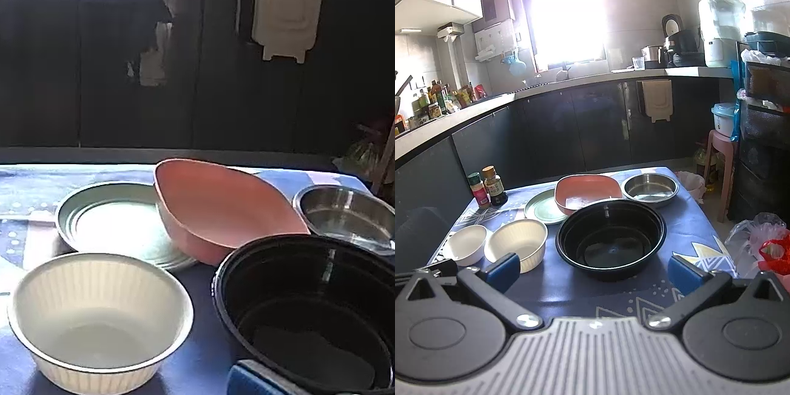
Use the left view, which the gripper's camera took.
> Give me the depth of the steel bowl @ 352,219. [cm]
Approximately 58.4 cm
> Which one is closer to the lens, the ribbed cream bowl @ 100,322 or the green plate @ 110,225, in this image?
The ribbed cream bowl
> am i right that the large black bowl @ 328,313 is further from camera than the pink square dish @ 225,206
No
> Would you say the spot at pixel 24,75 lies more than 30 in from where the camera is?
Yes
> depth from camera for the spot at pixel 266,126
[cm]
Approximately 174.0 cm
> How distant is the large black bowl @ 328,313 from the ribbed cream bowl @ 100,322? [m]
Approximately 0.186 m
